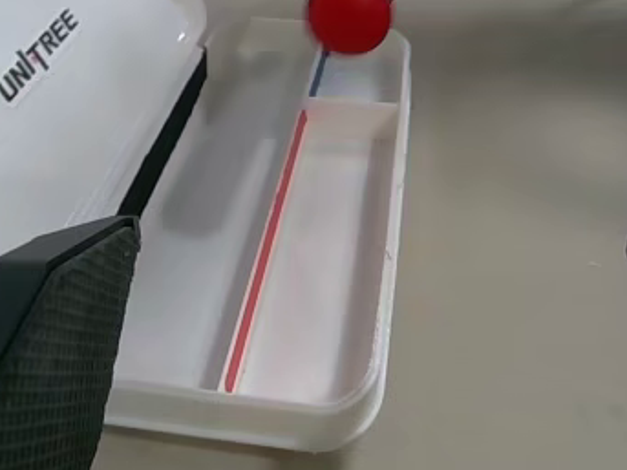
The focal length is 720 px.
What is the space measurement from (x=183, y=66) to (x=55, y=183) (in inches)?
3.25

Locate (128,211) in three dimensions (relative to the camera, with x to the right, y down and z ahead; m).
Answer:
(-0.056, -0.007, 0.222)

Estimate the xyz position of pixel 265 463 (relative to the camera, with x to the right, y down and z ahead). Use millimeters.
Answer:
(-11, 54, 173)

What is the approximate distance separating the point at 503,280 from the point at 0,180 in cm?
14.3

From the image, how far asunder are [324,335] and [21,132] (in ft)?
0.33

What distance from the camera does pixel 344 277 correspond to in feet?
0.70

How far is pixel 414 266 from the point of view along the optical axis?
0.22 metres

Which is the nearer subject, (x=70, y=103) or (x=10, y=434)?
(x=10, y=434)

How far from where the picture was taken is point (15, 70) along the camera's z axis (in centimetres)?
20.9

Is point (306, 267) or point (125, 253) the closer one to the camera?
point (125, 253)

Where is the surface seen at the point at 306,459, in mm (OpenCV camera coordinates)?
(-2, 53, 174)

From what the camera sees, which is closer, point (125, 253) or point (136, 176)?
point (125, 253)

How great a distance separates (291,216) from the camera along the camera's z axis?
0.762ft

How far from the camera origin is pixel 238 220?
23.1 cm

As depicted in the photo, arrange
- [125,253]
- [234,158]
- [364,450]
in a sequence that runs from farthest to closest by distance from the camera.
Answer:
[234,158], [364,450], [125,253]

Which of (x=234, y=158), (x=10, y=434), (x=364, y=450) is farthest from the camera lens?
(x=234, y=158)

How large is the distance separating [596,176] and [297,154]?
0.344 feet

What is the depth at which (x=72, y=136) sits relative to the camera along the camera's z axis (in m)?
0.22

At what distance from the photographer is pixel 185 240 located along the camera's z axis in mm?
225

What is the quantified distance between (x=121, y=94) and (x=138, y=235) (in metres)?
0.15

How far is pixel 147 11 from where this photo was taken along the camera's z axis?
0.879 feet

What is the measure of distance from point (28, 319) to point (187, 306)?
5.40 inches

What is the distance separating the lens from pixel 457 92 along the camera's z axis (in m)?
0.28
